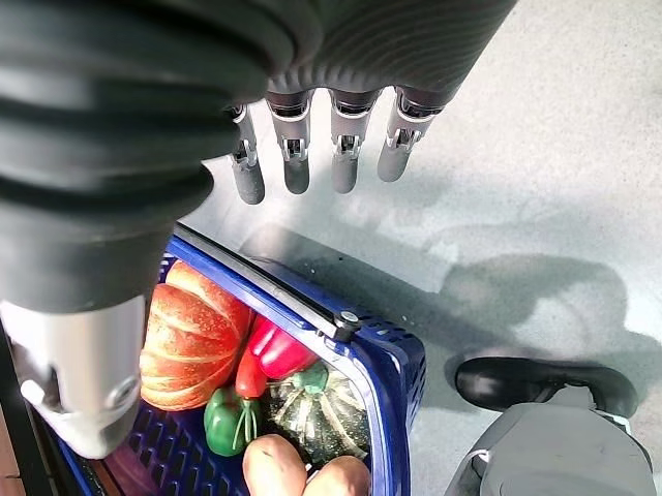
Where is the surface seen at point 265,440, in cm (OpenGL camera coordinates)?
(-6.4, -23.1, -42.9)

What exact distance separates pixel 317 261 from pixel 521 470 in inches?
20.82

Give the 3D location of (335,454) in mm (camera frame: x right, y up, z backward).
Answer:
(27, -245, -423)

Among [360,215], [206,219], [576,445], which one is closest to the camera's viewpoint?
[576,445]

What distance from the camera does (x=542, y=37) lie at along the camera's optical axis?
53.5 centimetres

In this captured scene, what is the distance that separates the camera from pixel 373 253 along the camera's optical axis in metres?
0.629

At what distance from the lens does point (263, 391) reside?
454mm

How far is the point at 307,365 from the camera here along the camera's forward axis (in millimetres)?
446

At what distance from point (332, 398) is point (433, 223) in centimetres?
34.4

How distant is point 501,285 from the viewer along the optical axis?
528 millimetres

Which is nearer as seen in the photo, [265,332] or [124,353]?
[124,353]

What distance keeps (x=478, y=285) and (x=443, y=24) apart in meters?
0.541

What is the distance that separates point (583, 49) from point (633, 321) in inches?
16.53

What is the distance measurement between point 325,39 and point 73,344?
0.076m

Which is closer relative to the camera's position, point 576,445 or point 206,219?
point 576,445

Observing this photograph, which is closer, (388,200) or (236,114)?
(236,114)

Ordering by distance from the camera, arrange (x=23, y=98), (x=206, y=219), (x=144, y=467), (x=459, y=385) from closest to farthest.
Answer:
(x=23, y=98) < (x=144, y=467) < (x=459, y=385) < (x=206, y=219)

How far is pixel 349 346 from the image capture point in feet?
0.769

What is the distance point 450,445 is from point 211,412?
395 millimetres

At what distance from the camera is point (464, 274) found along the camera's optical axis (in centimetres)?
55.2

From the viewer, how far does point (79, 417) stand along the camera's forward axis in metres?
0.070

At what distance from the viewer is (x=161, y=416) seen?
0.478 metres

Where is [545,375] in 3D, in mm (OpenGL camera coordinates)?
(316, -153, -450)
